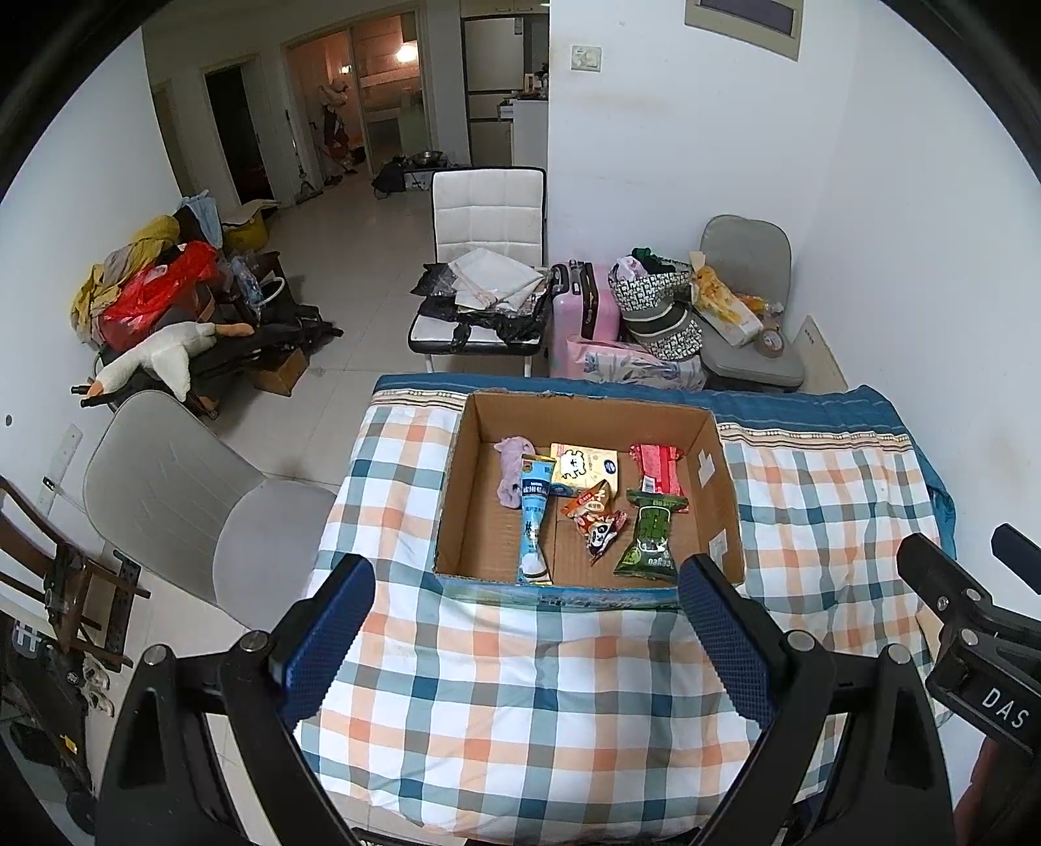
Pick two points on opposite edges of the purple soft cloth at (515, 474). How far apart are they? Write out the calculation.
Physical size ~ 9.8 cm
Endpoints: (513, 436), (517, 507)
Apparent size = sqrt((517 - 513)**2 + (507 - 436)**2) = 71 px
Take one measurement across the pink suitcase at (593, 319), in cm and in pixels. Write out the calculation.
Physical size ~ 22.3 cm
Endpoints: (553, 318), (620, 321)
Apparent size = sqrt((620 - 553)**2 + (321 - 318)**2) = 67 px
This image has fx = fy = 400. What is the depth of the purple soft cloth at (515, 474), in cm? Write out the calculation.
Distance from the camera = focal length * physical size / apparent size = 400 * 9.8 / 71 = 55.2 cm
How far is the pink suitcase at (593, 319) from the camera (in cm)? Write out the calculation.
Distance from the camera = focal length * physical size / apparent size = 400 * 22.3 / 67 = 133.1 cm
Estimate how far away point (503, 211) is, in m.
1.217
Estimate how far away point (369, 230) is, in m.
2.635
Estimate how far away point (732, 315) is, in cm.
114.9
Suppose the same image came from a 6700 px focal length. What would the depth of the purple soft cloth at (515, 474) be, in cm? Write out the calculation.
Distance from the camera = focal length * physical size / apparent size = 6700 * 9.8 / 71 = 924.8 cm
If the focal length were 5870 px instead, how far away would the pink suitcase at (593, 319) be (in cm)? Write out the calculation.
Distance from the camera = focal length * physical size / apparent size = 5870 * 22.3 / 67 = 1953.7 cm
